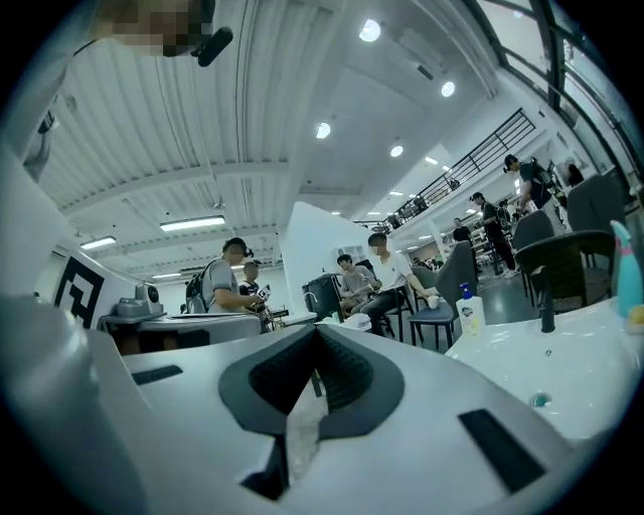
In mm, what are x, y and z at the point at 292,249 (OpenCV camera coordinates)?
(-597, -57, 3367)

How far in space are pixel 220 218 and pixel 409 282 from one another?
2786 millimetres

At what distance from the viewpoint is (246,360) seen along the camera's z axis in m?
0.060

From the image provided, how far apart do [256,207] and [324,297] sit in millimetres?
2118

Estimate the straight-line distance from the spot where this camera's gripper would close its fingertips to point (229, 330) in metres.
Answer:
0.068

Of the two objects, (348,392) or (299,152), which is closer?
(348,392)

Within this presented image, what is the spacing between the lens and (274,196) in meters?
2.620

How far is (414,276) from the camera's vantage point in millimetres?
1364

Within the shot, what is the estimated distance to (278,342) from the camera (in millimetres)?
79

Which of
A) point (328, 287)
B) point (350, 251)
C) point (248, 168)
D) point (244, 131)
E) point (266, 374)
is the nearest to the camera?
point (266, 374)

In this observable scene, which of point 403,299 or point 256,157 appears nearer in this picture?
point 403,299

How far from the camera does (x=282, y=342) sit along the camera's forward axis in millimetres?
79

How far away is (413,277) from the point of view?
134.2cm

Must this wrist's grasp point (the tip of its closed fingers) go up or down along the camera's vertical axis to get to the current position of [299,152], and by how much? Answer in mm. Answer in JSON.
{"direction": "up", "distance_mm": 1232}

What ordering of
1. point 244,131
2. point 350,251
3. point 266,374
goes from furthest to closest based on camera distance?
point 350,251 → point 244,131 → point 266,374

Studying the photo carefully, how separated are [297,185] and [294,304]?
2163mm

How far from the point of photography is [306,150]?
159.0 centimetres

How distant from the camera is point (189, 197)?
1958 millimetres

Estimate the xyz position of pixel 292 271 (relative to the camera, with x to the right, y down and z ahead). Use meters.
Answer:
(-0.571, 0.398, 3.208)

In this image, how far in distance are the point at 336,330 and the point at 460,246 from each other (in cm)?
96.0

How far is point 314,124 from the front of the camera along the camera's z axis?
4.212 ft

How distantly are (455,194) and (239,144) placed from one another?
598.3 centimetres

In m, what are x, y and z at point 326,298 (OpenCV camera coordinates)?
(0.125, 0.764, 2.474)

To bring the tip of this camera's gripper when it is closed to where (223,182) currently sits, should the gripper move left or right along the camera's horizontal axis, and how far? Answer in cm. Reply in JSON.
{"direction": "left", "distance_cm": 142.2}

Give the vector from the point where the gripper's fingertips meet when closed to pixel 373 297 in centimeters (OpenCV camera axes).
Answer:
(59.9, 43.2, 145.1)

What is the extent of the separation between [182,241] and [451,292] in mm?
4476

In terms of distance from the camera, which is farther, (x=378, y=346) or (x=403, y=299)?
(x=403, y=299)
